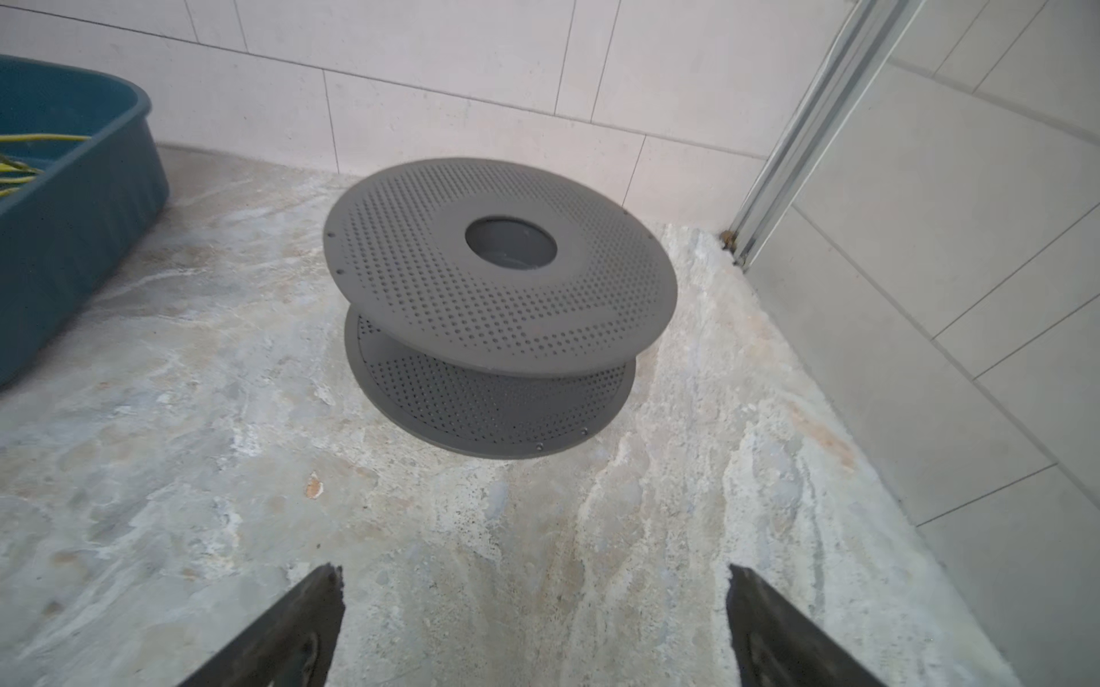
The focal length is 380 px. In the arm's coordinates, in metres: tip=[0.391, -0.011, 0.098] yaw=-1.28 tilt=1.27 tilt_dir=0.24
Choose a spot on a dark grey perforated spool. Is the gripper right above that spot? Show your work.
Dark grey perforated spool: pixel (500, 285)
Where the gripper would land: (490, 668)
Error right in the image ≈ -0.011 m, ignoring height (the point only appears right of the landing spot because of the viewpoint)
Error up in the image ≈ 0.136 m
Image right, in the arm's axes = (cos(yaw), sin(yaw)) = (cos(-1.28), sin(-1.28)) = (0.287, -0.958)
Image up, in the arm's axes = (-sin(yaw), cos(yaw)) = (0.958, 0.287)
Move = error right × image right + error up × image up = -0.011 × (0.287, -0.958) + 0.136 × (0.958, 0.287) = (0.127, 0.050) m
New position = tip + move = (0.391, -0.011) + (0.127, 0.050) = (0.518, 0.039) m
Length of the move = √(0.127² + 0.050²) = 0.136 m
Lined up (within 0.02 m)? 0.136 ≥ 0.02, so no
